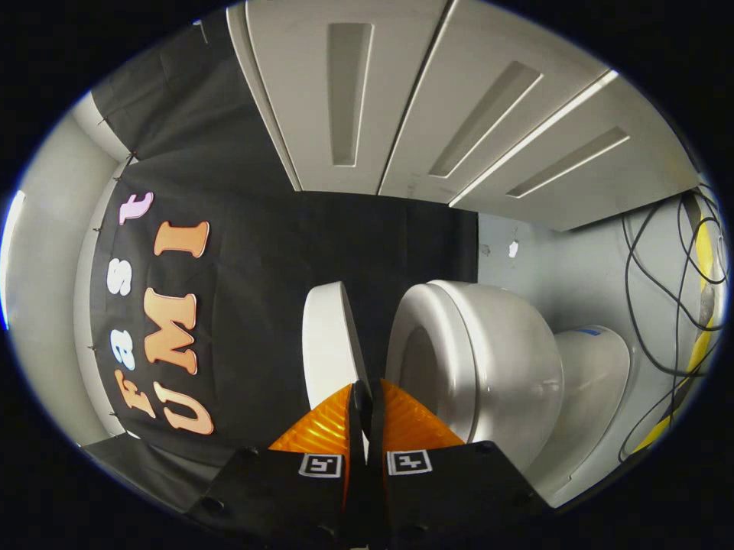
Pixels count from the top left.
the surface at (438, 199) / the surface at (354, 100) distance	0.25 metres
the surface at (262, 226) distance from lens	0.89 metres
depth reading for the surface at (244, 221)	0.88 metres
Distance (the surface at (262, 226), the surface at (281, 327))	0.44 metres
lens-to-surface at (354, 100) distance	0.16 metres
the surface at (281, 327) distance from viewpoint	0.84 metres
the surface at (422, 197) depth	0.37 metres
